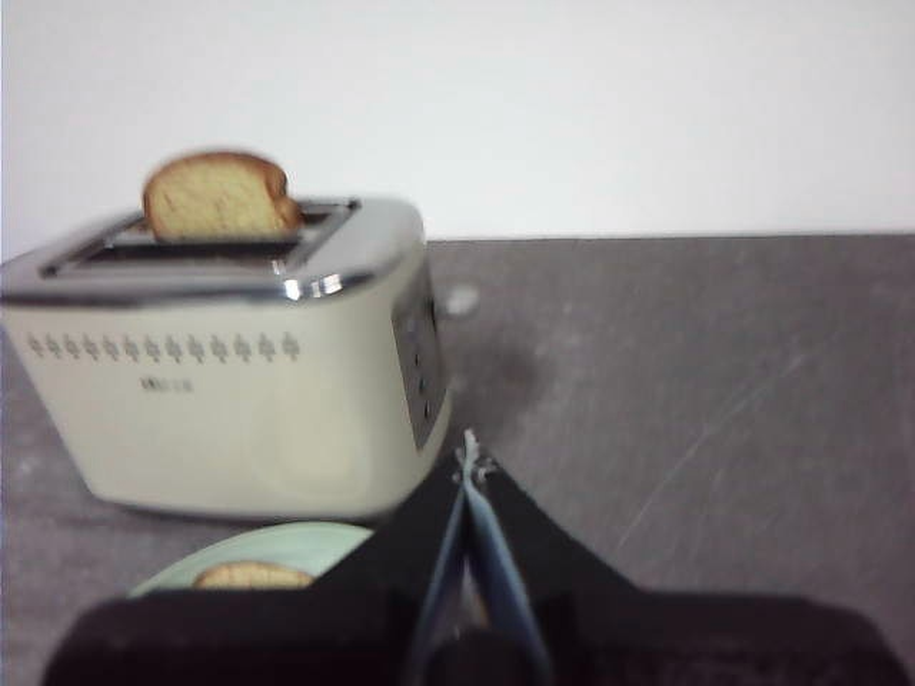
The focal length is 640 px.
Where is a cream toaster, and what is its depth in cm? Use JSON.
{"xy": [239, 378], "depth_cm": 35.2}
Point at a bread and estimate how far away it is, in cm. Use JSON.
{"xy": [208, 196], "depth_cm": 40.9}
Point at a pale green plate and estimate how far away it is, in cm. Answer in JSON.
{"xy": [309, 546], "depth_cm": 38.4}
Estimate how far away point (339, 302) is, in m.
0.33
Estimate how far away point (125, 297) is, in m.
0.34
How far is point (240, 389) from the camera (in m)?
0.36
